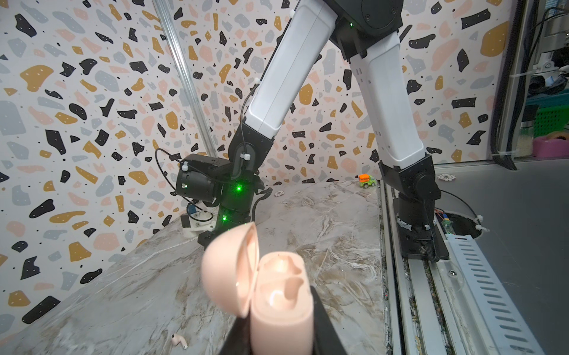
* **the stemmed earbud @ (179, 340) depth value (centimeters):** 32.2
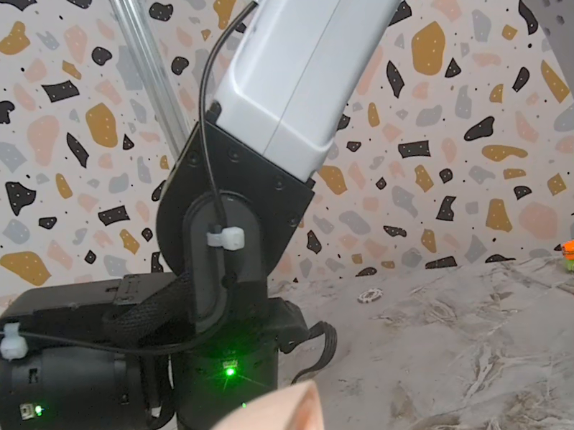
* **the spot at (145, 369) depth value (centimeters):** 24.2
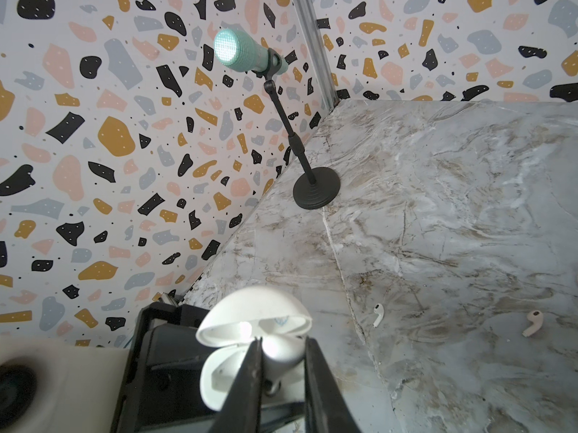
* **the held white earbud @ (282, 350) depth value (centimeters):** 9.0
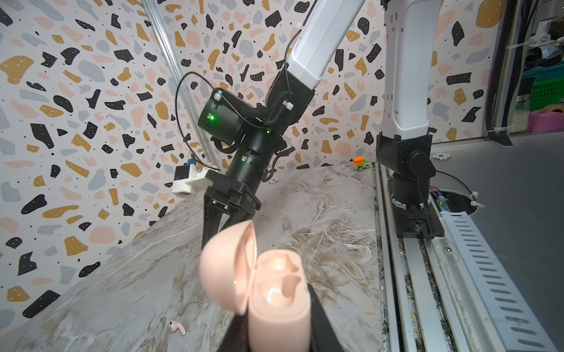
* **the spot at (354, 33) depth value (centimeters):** 59.2
